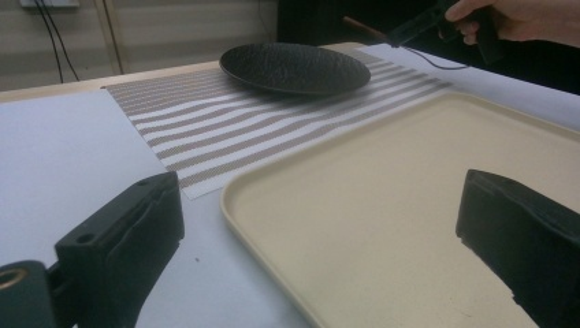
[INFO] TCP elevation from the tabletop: 8.1cm
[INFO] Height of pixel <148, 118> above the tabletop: 0.0cm
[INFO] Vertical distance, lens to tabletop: 15.2cm
